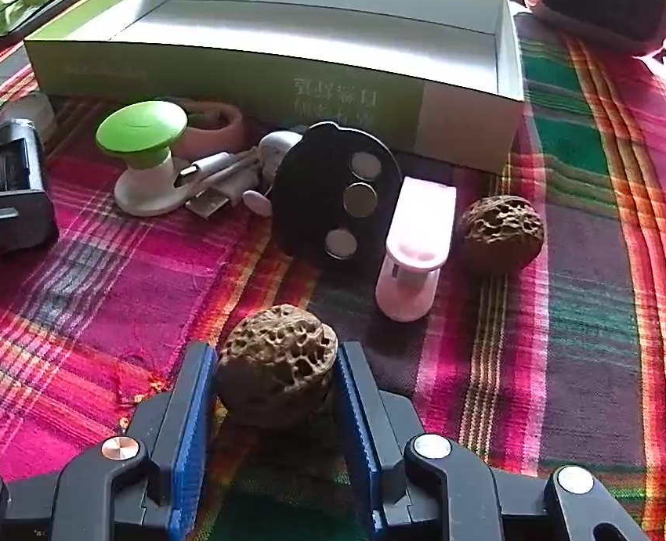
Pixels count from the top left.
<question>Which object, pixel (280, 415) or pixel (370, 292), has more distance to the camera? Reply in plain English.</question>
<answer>Pixel (370, 292) is deeper.</answer>
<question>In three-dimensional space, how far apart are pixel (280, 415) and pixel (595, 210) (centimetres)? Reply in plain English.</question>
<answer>Just about 14.9 cm.</answer>
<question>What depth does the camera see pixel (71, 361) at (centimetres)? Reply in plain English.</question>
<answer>The depth is 12.7 cm.</answer>
